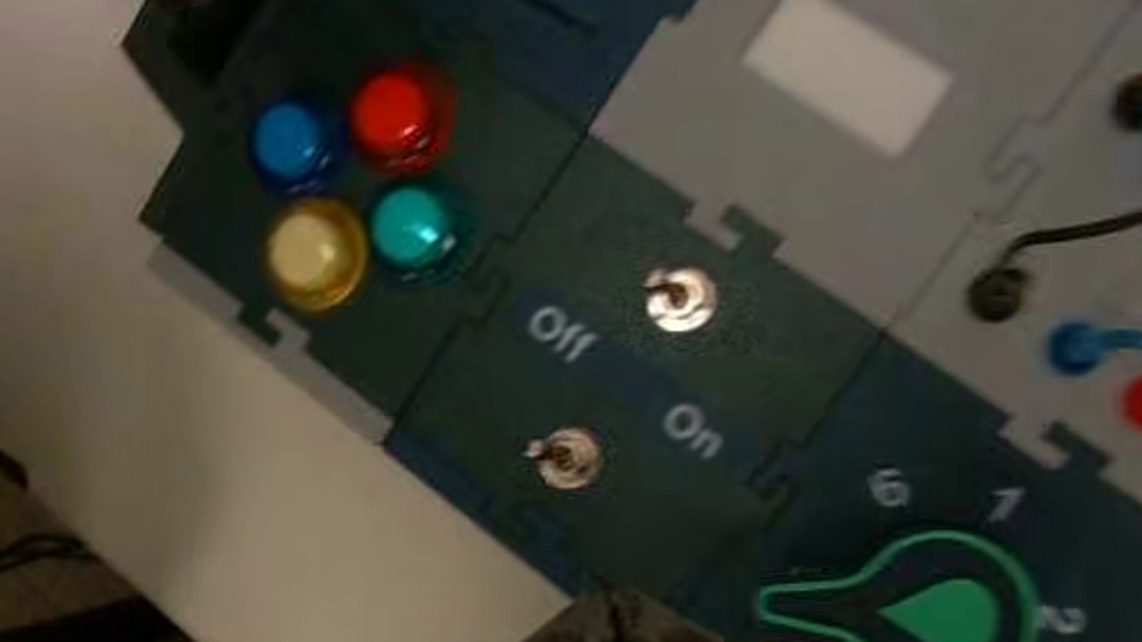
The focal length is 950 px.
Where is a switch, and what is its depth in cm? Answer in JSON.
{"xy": [573, 459], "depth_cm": 27.0}
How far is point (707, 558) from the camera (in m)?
0.262
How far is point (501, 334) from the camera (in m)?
0.275
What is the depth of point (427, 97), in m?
0.271
